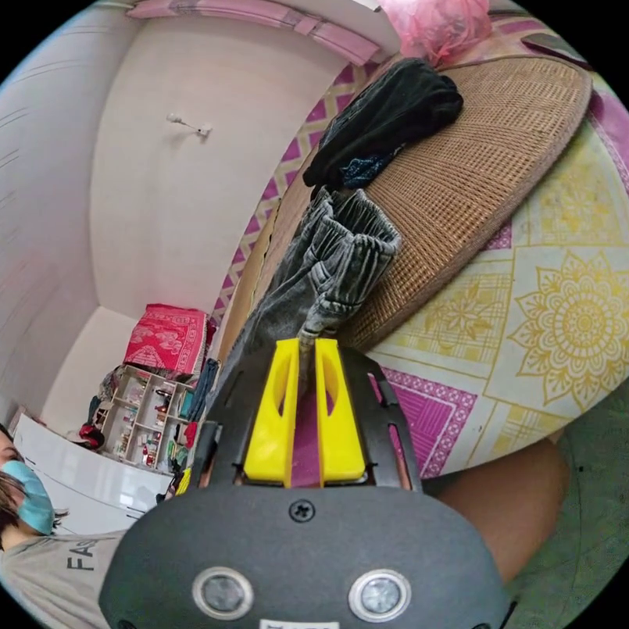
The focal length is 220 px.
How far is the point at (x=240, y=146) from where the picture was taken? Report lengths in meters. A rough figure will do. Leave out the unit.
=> 1.84
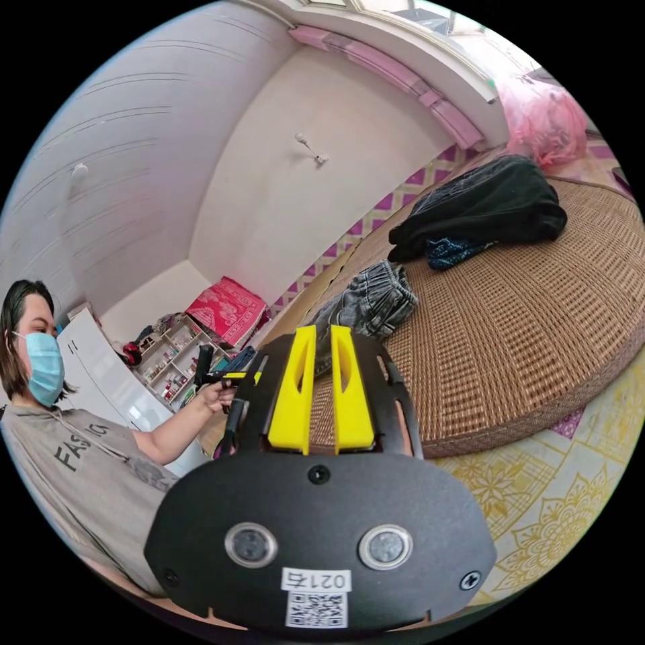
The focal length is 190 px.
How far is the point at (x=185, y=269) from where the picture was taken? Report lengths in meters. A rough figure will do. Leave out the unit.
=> 3.54
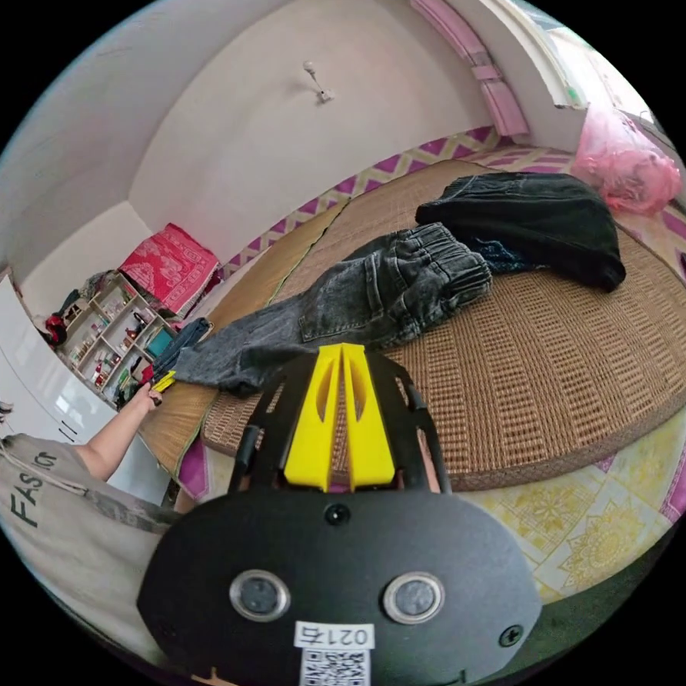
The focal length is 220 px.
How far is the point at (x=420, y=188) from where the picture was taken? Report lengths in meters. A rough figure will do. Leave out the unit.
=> 0.99
